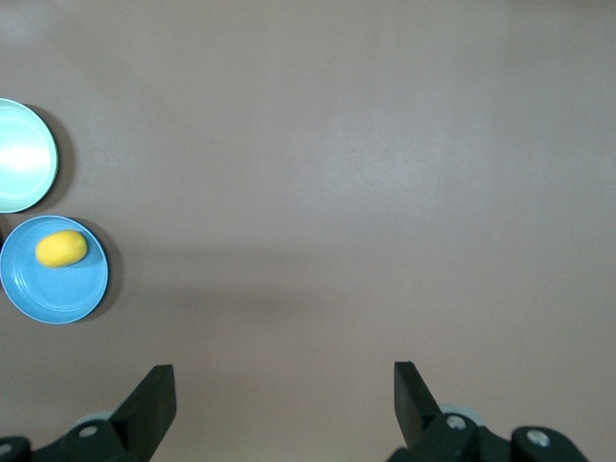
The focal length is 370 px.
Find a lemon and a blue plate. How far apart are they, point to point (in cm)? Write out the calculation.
Lemon: pixel (62, 249), depth ≈ 61.0 cm
Blue plate: pixel (58, 294), depth ≈ 68.3 cm
Gap across the image ≈ 10.2 cm
Depth gap = 68.3 - 61.0 = 7.3 cm
Distance = √(gap across the image² + depth gap²) = √(10.2² + 7.3²) = 12.5 cm
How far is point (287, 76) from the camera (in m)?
0.640
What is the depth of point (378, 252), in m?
0.661
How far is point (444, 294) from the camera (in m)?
0.662
